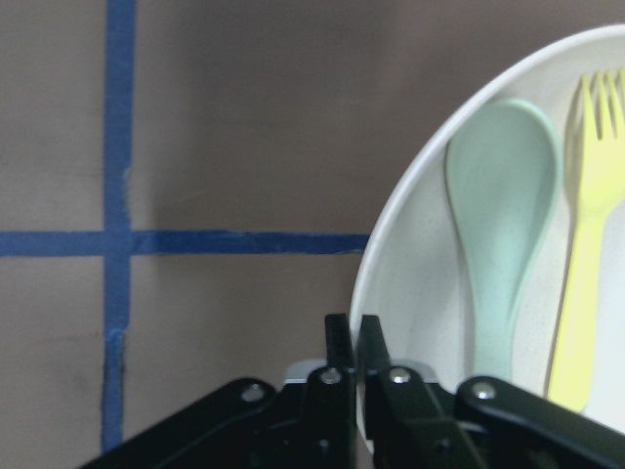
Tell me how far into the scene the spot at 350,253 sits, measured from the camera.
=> It's 21.5 cm away.
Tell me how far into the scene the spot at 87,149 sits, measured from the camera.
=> It's 17.0 cm away.
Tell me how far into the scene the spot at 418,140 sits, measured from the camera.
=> It's 21.3 cm away.
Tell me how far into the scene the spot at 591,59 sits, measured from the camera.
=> It's 15.1 cm away.
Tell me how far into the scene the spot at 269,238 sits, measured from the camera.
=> It's 20.0 cm away.
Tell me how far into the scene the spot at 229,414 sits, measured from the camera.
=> It's 9.8 cm away.
